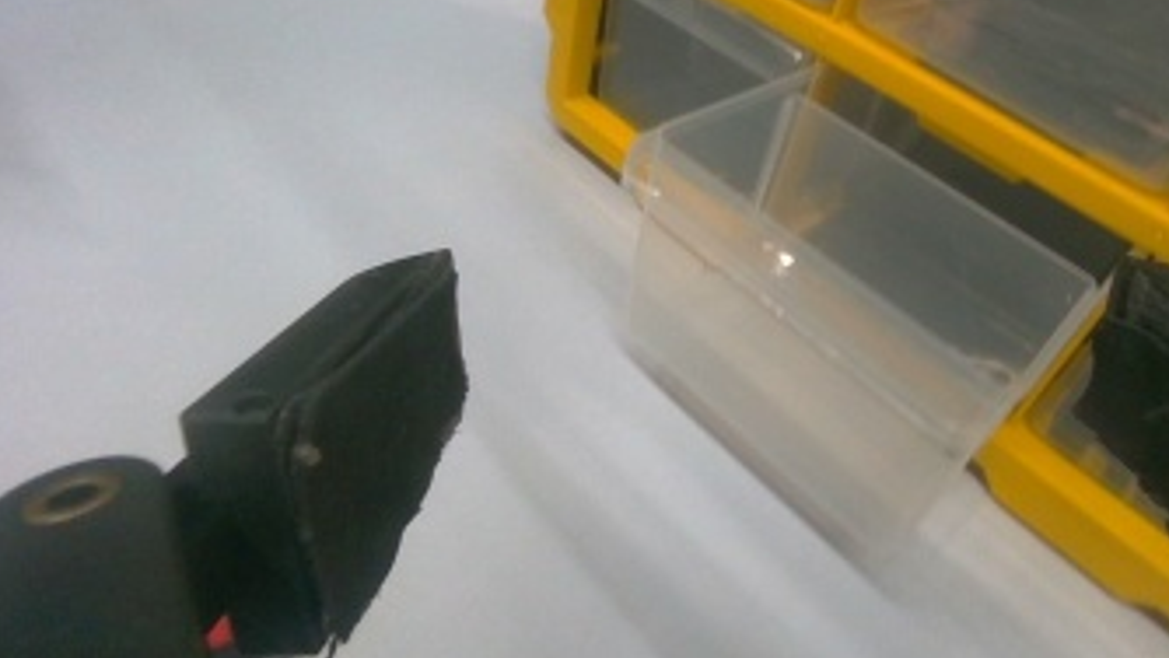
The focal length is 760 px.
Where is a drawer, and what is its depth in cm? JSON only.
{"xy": [852, 306], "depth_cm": 17.7}
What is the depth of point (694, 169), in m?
0.20
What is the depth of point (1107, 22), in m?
0.21
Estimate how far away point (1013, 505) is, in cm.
26.6
